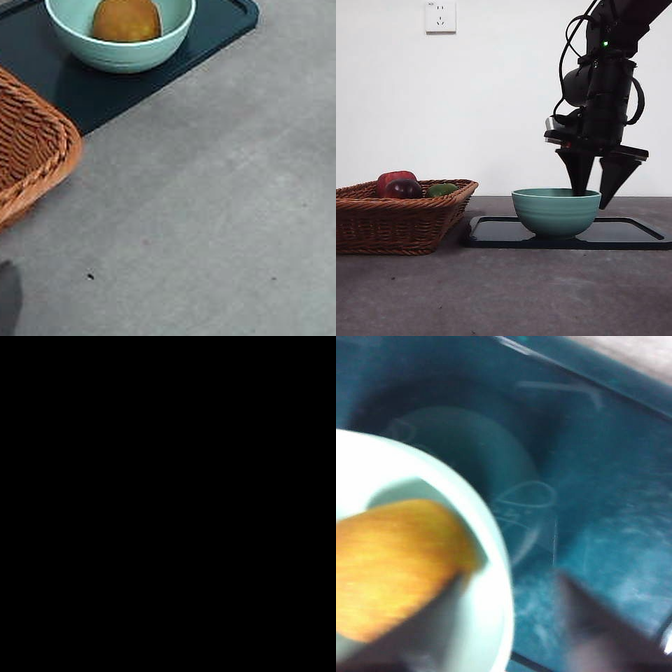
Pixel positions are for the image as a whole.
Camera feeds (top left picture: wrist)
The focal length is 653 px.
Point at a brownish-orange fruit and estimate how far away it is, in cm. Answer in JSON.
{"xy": [126, 16], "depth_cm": 53.9}
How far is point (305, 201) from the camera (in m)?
0.50
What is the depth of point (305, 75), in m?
0.60
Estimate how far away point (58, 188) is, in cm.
47.2
